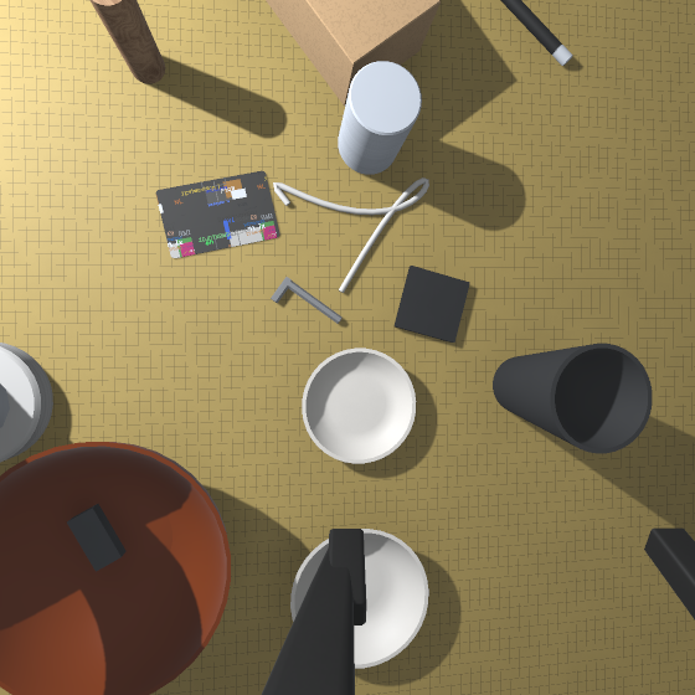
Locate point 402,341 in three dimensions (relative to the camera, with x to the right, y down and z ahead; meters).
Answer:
(0.046, -0.005, 0.382)

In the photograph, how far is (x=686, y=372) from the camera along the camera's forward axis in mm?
414

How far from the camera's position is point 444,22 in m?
0.386

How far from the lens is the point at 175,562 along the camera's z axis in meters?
0.355

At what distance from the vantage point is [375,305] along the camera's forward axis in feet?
1.244

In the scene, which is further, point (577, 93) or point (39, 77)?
point (577, 93)

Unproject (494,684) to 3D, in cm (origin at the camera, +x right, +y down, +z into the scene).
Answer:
(12.5, 28.5, 39.2)

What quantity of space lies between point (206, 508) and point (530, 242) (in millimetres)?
335

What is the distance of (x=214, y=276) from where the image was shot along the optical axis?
36.3cm

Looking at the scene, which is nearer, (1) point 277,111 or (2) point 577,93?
(1) point 277,111

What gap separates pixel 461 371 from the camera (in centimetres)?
38.8

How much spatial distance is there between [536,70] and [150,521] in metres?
0.486

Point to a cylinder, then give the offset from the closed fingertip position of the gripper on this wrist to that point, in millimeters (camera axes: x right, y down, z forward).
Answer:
(377, 116), offset (-16, -196, 199)

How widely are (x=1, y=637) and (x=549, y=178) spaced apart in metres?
0.531

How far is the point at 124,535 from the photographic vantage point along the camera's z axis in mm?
352

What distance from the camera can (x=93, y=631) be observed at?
335 millimetres

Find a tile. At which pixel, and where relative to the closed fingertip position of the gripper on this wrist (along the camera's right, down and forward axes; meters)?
(432, 304), offset (0.033, -0.079, 0.272)

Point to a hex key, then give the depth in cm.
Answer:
[305,297], 36.6 cm

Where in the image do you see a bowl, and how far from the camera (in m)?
[359,406], 0.373 m

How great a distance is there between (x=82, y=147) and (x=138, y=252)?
89 millimetres

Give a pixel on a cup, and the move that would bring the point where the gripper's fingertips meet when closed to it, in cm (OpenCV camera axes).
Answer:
(585,395), offset (14.2, -0.8, 24.1)

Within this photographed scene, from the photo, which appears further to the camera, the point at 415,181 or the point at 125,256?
the point at 415,181
